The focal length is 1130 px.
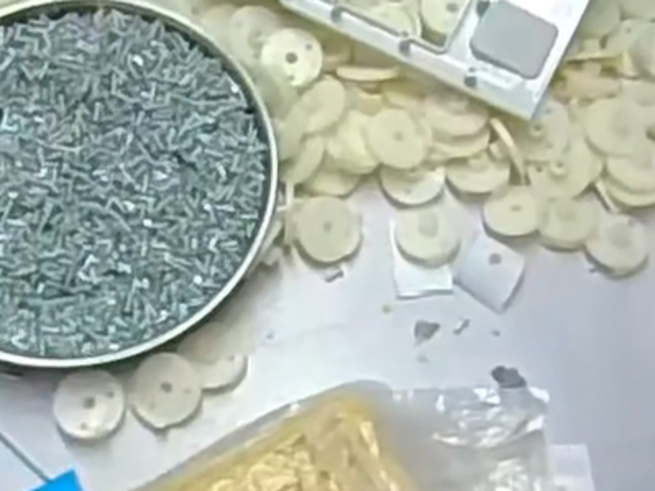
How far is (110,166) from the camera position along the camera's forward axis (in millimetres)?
400

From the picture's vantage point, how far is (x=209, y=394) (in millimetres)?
387

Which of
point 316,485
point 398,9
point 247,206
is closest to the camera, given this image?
point 316,485

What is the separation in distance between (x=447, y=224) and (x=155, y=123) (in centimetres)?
11.1

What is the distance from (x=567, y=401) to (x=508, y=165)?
0.086 meters

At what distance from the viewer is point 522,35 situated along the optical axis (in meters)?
0.412

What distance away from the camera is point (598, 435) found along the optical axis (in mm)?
387

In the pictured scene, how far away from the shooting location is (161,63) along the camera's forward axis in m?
0.405

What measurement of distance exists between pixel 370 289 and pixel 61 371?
0.110 m

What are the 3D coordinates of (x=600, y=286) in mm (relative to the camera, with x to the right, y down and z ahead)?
(98, 15, 408)

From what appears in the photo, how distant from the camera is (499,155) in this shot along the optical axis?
16.21 inches

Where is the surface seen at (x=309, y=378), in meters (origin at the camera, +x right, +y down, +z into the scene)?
(-0.006, 0.046, 0.393)

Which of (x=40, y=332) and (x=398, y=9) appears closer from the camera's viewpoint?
(x=40, y=332)

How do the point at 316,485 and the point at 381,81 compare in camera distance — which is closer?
the point at 316,485

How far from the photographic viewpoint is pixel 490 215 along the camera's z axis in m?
0.411

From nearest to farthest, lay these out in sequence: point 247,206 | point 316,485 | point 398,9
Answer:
point 316,485 → point 247,206 → point 398,9

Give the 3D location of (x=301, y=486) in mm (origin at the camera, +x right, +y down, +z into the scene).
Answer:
(-8, 74, 352)

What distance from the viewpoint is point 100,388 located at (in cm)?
38.0

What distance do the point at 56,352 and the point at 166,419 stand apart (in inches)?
1.70

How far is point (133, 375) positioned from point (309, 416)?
0.211ft

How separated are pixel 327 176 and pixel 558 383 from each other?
0.357ft

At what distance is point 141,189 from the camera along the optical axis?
396 millimetres

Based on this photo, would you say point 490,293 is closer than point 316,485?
No
